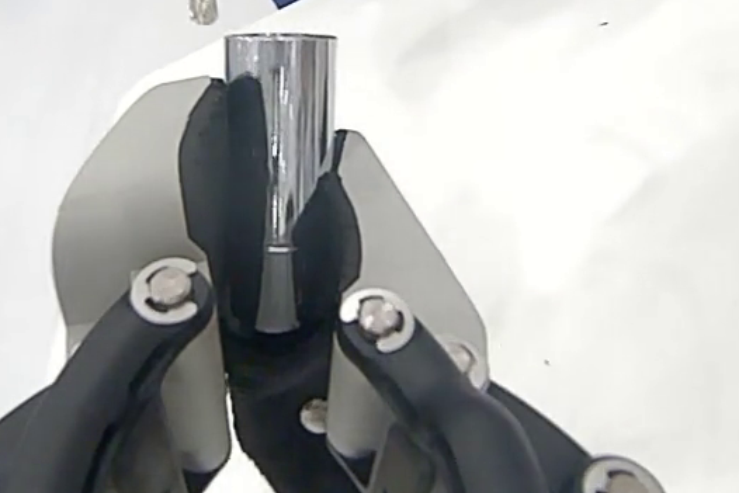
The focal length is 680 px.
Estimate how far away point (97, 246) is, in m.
0.091
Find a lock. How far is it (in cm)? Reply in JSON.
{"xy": [280, 128], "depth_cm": 11.5}
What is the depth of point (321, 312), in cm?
11.4
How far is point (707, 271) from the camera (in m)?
0.365
